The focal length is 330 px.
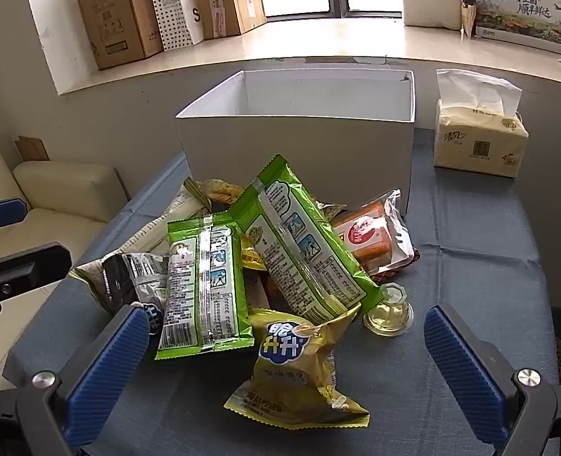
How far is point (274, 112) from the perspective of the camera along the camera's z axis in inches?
21.87

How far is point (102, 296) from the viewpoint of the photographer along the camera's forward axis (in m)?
0.313

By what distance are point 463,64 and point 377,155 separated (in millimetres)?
289

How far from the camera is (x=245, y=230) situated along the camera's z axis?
0.995ft

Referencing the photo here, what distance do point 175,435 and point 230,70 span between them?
595mm

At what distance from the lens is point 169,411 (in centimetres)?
24.3

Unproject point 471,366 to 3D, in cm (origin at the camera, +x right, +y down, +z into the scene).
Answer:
(5.3, 4.0, 7.6)

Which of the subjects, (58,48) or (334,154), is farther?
(58,48)

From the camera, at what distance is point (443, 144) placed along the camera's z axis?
412 millimetres

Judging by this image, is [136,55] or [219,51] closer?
[219,51]

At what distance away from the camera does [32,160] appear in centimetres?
106.2

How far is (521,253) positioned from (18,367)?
599 millimetres

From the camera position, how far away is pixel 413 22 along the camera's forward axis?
697 millimetres

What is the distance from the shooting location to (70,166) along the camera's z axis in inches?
37.09

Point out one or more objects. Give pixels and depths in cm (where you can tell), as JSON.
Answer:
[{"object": "small clear cup", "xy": [390, 312]}, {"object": "tissue pack", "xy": [478, 137], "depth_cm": 38.1}, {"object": "yellow bag", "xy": [295, 374], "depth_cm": 20.4}]

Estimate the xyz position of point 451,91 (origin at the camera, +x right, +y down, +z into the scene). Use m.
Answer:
(0.246, -0.194, 0.402)

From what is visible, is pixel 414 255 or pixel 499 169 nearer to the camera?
pixel 414 255

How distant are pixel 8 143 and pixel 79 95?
0.655 m
